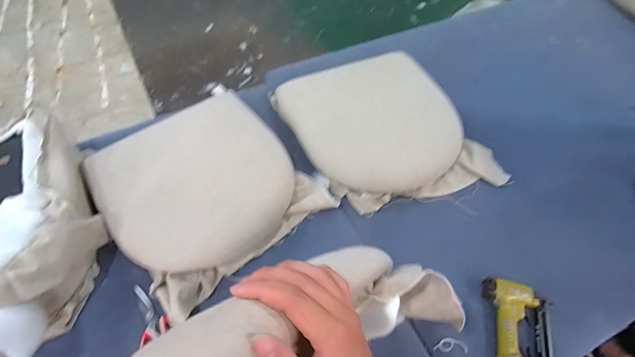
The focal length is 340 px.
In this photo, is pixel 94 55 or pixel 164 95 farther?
pixel 94 55

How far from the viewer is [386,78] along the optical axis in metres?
0.99

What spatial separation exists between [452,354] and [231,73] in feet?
6.82

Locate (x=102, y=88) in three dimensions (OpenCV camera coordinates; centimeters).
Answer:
(-136.9, -57.4, 215.3)

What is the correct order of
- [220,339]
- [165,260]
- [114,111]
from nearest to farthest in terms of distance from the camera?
[220,339], [165,260], [114,111]

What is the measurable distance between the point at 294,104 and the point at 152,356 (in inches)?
33.23

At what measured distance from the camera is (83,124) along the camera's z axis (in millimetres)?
2023

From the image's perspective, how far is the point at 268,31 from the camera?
100.83 inches

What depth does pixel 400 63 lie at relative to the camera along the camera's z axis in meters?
1.01

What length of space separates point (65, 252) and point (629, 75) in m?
1.57

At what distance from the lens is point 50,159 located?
772mm

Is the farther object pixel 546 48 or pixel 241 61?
pixel 241 61

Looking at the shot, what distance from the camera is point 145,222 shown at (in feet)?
2.53

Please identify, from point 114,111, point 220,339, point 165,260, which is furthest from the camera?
point 114,111

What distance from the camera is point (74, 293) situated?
72.6cm

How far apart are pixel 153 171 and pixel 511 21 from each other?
4.821 ft

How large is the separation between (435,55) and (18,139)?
1301mm

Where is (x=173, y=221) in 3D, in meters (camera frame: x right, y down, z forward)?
(-0.326, 0.097, 0.767)

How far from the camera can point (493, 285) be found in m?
0.73

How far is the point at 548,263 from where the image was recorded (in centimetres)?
84.4

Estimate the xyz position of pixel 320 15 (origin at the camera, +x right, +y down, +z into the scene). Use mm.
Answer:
(26, -1279, 2652)

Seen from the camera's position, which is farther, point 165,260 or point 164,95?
point 164,95

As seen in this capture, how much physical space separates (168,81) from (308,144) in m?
1.63
